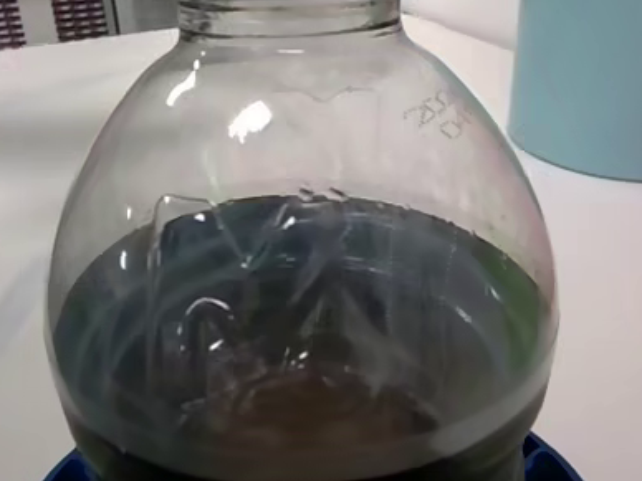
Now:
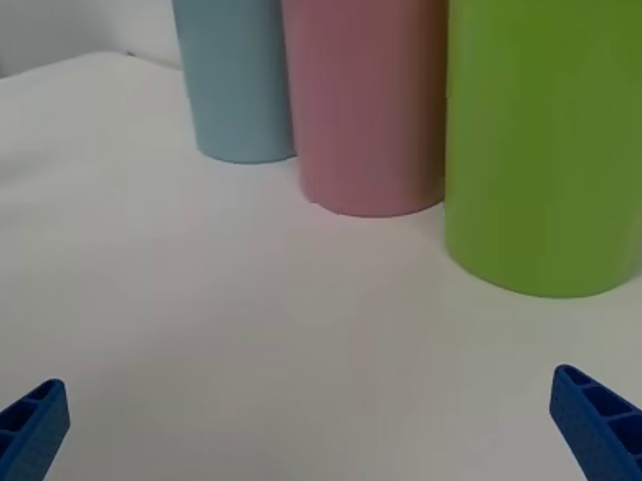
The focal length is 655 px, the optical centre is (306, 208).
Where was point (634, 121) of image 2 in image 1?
out of view
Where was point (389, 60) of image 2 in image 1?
out of view
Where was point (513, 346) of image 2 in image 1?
out of view
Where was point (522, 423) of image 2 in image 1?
out of view
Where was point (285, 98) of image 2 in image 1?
out of view
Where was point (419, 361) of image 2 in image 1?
out of view
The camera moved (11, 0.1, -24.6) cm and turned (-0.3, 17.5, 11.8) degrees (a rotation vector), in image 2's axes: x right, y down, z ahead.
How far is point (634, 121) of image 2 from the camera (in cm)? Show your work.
Same point in image 1: out of view, so can't triangulate
Depth by eye ≈ 39.6 cm
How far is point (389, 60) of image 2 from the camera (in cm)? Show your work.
Same point in image 1: out of view, so can't triangulate
Depth by eye ≈ 50.0 cm
